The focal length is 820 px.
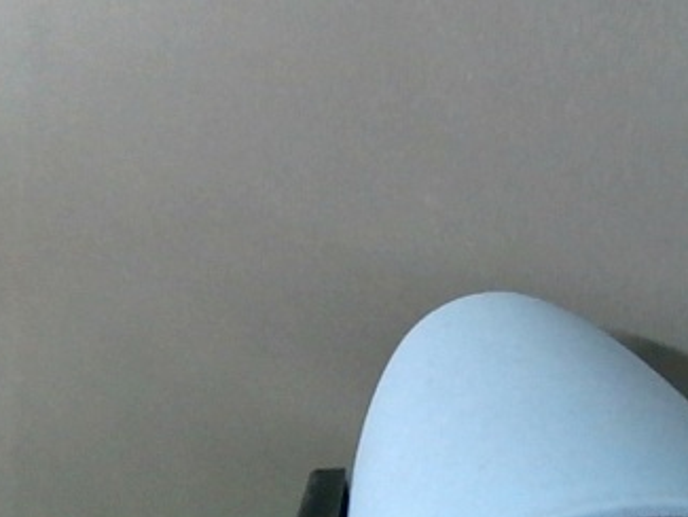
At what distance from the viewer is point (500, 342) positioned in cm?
16.2

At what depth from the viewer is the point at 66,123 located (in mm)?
417

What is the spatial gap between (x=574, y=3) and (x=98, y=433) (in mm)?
310

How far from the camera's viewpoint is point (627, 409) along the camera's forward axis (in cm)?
12.5

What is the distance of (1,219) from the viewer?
0.478 metres

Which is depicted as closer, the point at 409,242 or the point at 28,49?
the point at 409,242

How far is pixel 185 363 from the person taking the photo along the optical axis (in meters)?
0.355

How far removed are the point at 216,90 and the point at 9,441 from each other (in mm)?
272

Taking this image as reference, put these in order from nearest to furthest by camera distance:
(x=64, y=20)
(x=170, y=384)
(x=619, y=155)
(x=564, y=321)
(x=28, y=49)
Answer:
(x=564, y=321), (x=619, y=155), (x=170, y=384), (x=64, y=20), (x=28, y=49)

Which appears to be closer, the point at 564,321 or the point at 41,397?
the point at 564,321

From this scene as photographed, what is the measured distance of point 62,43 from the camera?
414mm

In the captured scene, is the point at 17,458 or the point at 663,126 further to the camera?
the point at 17,458

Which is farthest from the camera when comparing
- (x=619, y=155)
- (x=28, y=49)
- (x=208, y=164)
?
(x=28, y=49)

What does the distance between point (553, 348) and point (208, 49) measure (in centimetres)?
22.2

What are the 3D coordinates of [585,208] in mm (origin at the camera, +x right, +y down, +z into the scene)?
(65, -13, 215)

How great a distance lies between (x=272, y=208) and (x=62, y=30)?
0.179 metres

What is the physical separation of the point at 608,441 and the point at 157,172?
0.922ft

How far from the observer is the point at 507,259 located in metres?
0.234

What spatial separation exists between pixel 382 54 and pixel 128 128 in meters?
0.155

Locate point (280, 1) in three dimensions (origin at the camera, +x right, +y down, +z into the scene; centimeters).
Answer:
(-2.2, -9.3, 29.8)

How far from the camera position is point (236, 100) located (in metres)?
0.319

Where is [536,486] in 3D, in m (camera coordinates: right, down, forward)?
(0.025, 0.029, 0.105)

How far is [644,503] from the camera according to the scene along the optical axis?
0.319 ft
